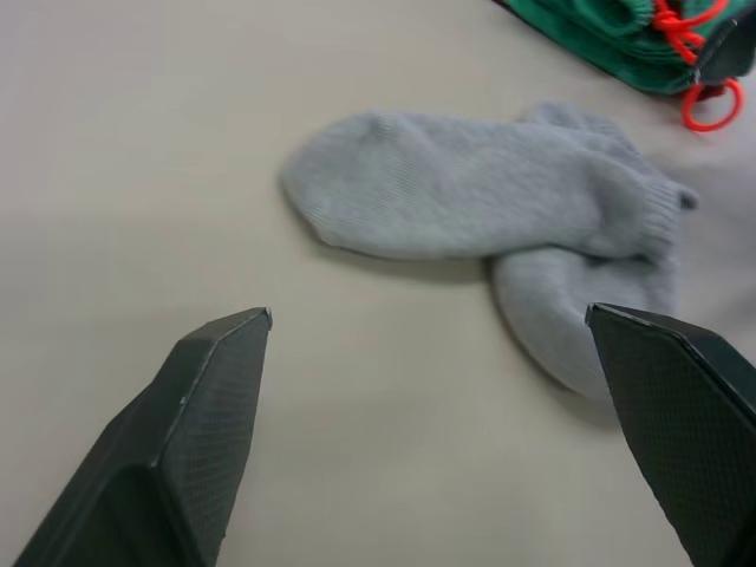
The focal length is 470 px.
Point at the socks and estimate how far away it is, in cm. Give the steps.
Position in the image: (484, 207)
Opposite edges: (354, 115), (674, 306)
Size in the image = sqrt((674 - 354)^2 + (306 - 115)^2) = 373 px
Physical size: about 14.3 cm
Distance from the camera = focal length * physical size / size in the image = 470 * 14.3 / 373 = 18.0 cm
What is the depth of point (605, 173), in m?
0.185
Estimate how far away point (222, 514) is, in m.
0.069
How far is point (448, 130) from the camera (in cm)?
18.9
